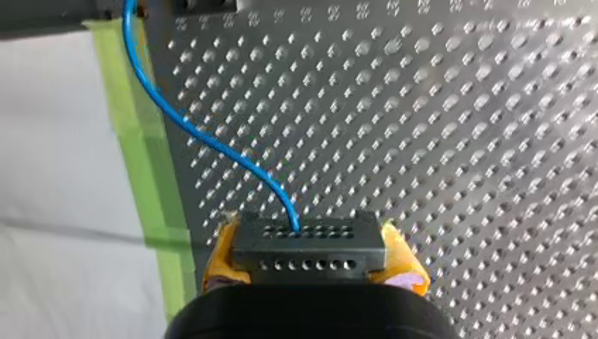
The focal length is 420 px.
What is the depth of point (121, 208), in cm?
41.9
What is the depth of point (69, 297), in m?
0.50
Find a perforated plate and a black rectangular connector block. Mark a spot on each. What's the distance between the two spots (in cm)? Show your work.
Perforated plate: pixel (409, 106), depth ~ 30.5 cm
Black rectangular connector block: pixel (330, 253), depth ~ 10.8 cm
Offset in the image plane ~ 10.1 cm
Depth offset = 30.5 - 10.8 = 19.7 cm
Total distance = sqrt(offset in the image plane**2 + depth offset**2) = sqrt(10.1**2 + 19.7**2) = 22.1 cm
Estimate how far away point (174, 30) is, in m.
0.33
